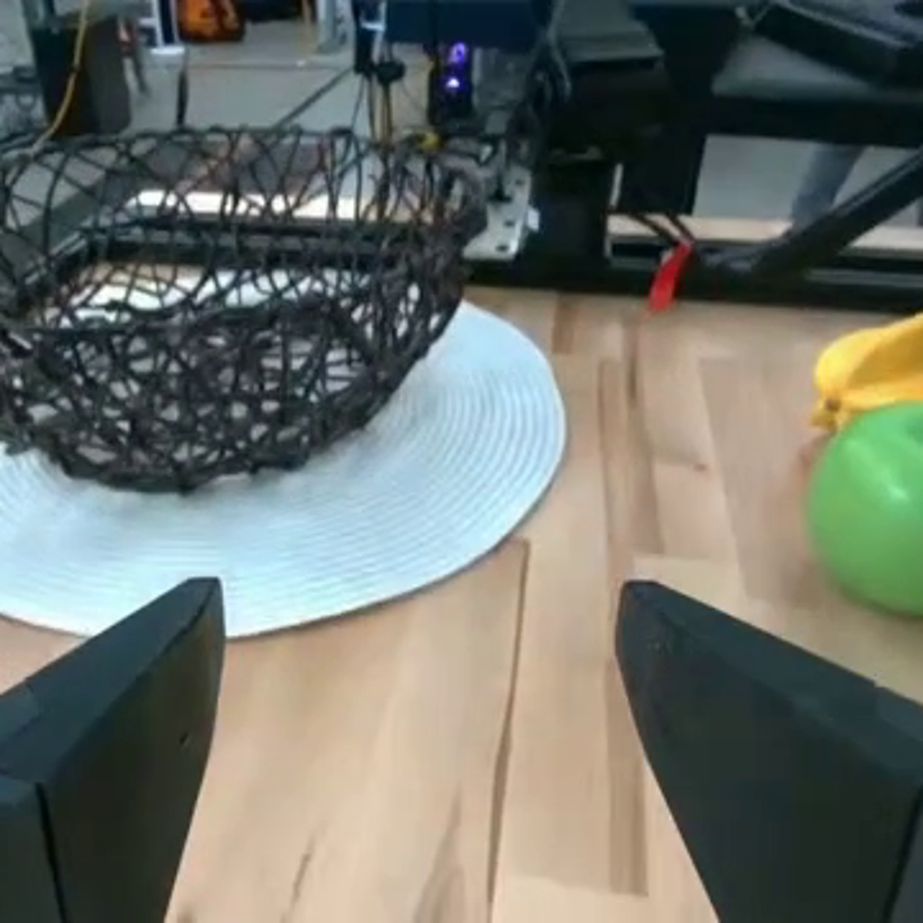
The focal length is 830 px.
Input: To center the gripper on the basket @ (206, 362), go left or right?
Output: Left.
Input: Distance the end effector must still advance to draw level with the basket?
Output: ~23.5 cm.
